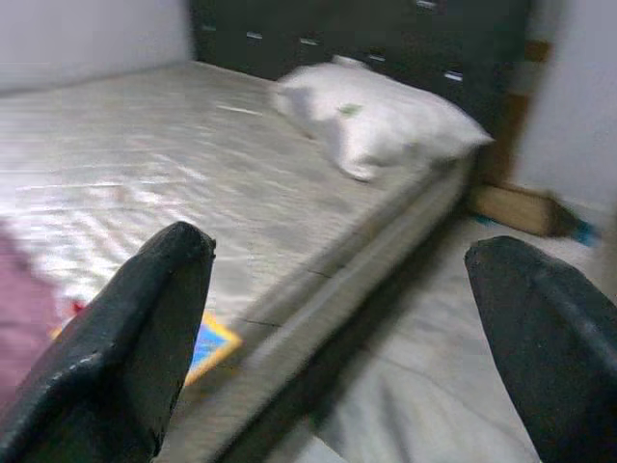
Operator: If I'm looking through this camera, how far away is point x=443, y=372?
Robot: Roughly 92.7 centimetres.
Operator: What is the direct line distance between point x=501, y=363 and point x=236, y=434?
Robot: Roughly 62.6 centimetres.
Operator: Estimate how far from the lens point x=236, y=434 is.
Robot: Roughly 61.9 centimetres.
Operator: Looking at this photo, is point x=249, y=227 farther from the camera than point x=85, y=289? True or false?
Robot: True.
